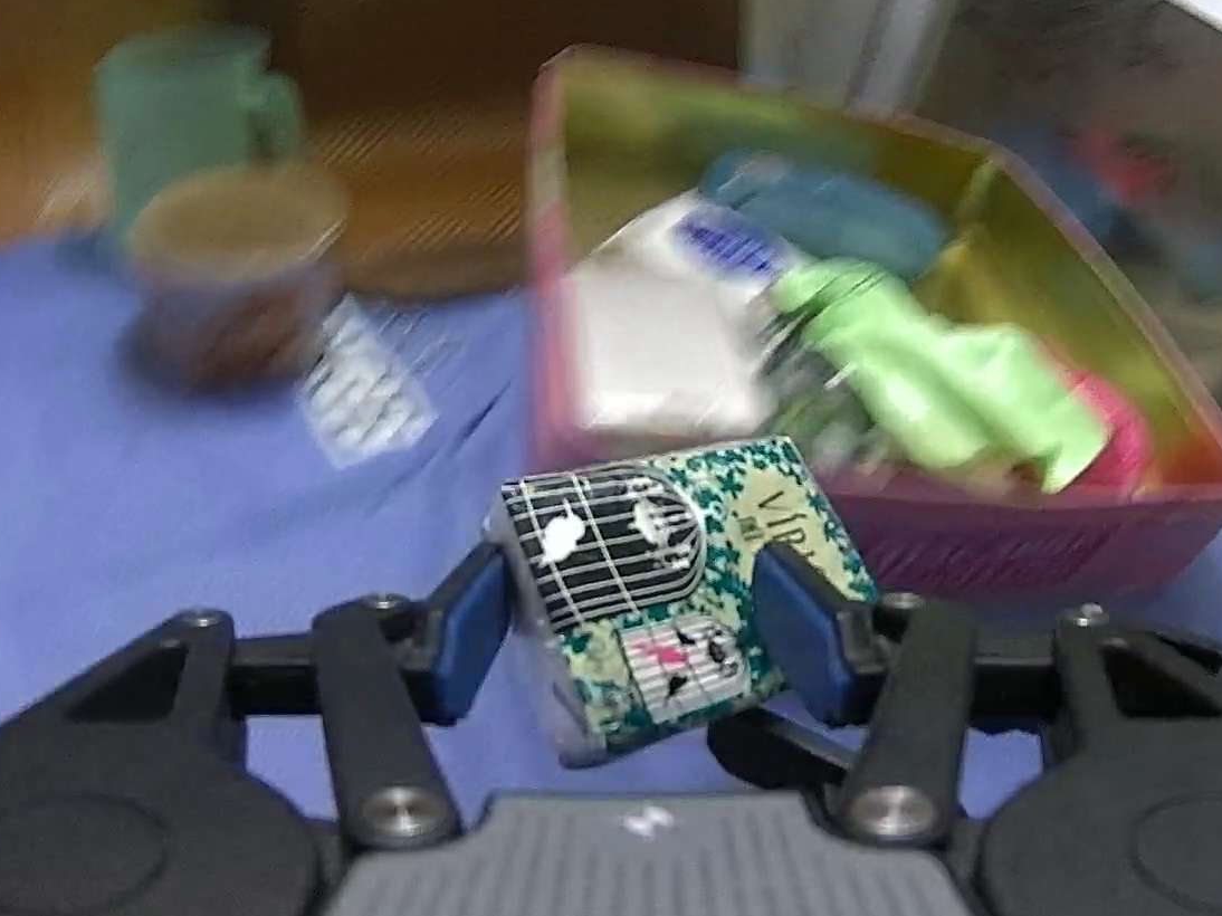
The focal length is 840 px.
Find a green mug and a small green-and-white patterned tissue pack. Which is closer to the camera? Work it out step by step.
Green mug: pixel (192, 126), depth ≈ 32.4 cm
Small green-and-white patterned tissue pack: pixel (665, 584), depth ≈ 13.7 cm
Compare the depths: 13.7 < 32.4
Closer: small green-and-white patterned tissue pack
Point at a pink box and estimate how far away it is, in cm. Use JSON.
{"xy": [1018, 550], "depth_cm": 26.7}
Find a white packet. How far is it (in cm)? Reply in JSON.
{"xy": [659, 327], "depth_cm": 33.3}
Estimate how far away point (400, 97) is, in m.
0.453
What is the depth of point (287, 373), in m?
0.302
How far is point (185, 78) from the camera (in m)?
0.313
